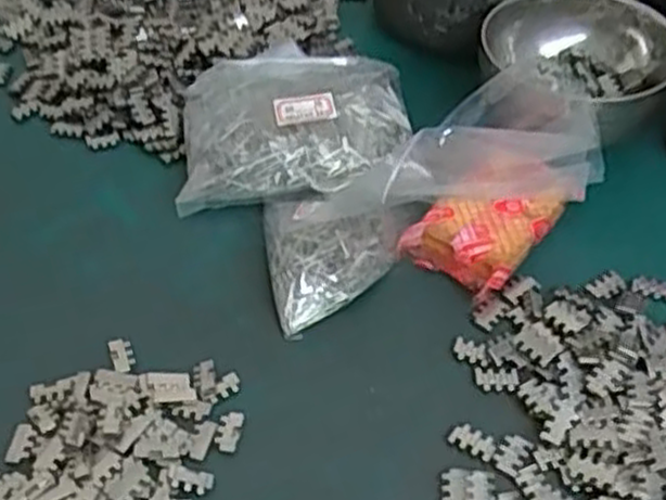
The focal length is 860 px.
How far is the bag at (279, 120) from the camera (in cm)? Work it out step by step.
Opposite edges: (184, 139), (405, 102)
Physical size ≈ 13.0 cm
Size in pixels = √((405 - 184)² + (139 - 102)²) = 224 px
Distance = focal length · physical size / size in pixels = 860 · 13.0 / 224 = 49.9 cm
